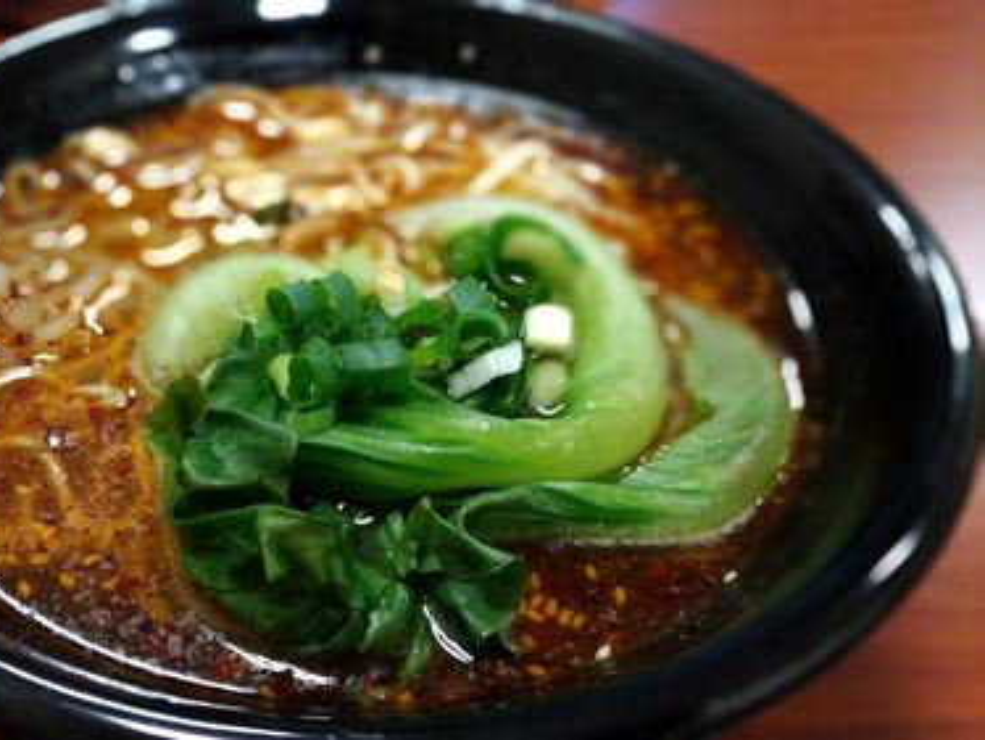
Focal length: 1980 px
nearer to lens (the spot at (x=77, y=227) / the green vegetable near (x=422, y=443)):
the green vegetable near (x=422, y=443)
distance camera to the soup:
13 inches
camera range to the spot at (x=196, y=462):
13 inches
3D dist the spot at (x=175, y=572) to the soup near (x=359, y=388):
2 inches
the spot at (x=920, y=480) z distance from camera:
13 inches
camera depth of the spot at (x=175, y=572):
13 inches
